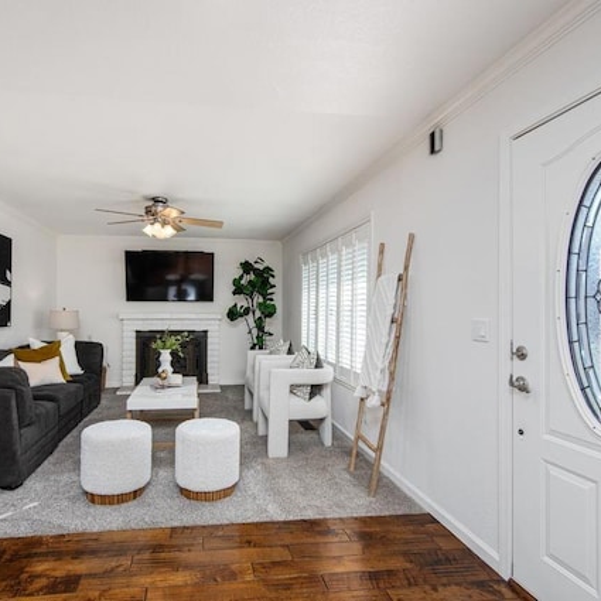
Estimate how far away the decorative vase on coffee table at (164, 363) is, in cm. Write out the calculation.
Opposite edges: (165, 349), (165, 377)
Real span ≈ 30.4 cm
Apparent span = 377 − 349 = 28 px
Focal length ≈ 400 px
Distance from the camera = focal length × real span ÷ apparent span = 400 × 30.4 ÷ 28 = 434.3 cm
